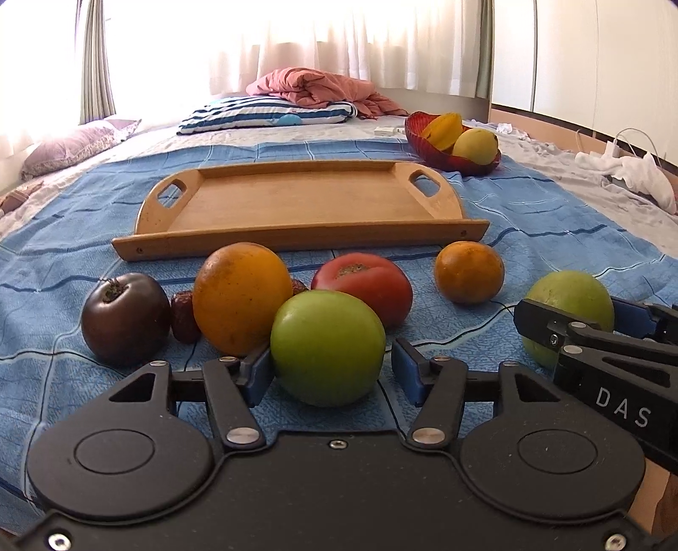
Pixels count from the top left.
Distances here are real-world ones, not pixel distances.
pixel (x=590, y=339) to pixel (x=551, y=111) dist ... 59.7 inches.
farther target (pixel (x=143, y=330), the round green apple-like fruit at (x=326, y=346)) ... Pixel (x=143, y=330).
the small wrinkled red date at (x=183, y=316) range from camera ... 6.9 inches.
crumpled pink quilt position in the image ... (x=322, y=87)
